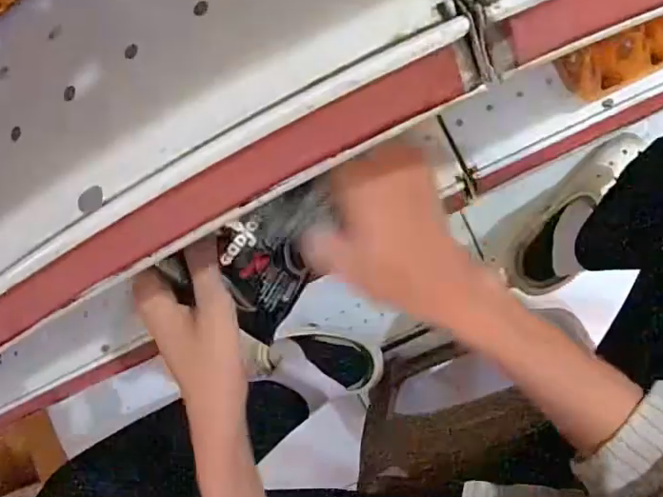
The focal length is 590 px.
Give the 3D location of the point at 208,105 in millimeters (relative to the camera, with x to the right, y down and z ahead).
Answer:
(-34, -39, 156)

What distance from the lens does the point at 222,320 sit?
0.320 m

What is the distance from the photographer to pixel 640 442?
31.4 centimetres

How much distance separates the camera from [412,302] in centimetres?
33.2

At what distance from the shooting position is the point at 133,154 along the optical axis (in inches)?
6.29

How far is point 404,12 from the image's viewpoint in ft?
0.479

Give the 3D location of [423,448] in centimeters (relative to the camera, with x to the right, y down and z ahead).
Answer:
(9.1, 20.9, 57.9)

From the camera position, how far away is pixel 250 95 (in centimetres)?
15.3

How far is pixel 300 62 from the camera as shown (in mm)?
151

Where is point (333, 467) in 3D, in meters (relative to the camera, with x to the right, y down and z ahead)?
(-0.003, 0.352, 0.895)

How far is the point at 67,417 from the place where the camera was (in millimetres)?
960

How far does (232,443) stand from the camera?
0.325 metres

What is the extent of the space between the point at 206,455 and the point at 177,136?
0.231 metres

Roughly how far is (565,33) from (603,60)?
0.254 meters
